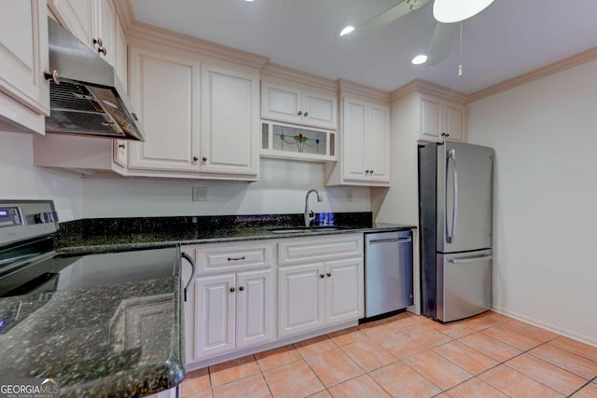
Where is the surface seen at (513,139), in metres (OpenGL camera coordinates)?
(2.08, 0.58, -2.54)

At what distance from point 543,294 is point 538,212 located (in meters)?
0.72

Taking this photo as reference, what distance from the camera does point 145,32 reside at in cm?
179

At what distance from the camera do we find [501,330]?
7.47 feet

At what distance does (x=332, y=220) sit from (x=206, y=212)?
4.31ft

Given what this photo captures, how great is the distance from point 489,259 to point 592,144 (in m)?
1.25

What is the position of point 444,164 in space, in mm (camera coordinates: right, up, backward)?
(1323, 313, -2383)

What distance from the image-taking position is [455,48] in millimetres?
2027

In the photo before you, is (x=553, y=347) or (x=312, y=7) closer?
(x=312, y=7)

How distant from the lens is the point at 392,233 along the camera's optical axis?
2508 millimetres

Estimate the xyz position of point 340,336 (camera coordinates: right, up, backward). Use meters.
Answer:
(0.34, -1.15, -2.18)

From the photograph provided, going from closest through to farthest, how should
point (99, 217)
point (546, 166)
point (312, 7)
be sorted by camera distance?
point (312, 7) → point (99, 217) → point (546, 166)

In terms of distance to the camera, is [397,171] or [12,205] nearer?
[12,205]

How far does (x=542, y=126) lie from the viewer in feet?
7.71

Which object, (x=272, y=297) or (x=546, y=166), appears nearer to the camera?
(x=272, y=297)

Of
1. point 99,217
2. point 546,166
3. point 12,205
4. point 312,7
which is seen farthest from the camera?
point 546,166

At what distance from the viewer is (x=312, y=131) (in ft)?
8.46

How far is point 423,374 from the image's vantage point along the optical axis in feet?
5.58

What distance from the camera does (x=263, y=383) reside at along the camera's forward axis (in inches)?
64.3

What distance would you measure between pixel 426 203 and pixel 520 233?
35.9 inches

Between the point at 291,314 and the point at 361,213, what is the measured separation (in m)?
1.50

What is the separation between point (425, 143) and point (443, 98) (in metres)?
0.53

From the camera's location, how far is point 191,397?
1.51 metres
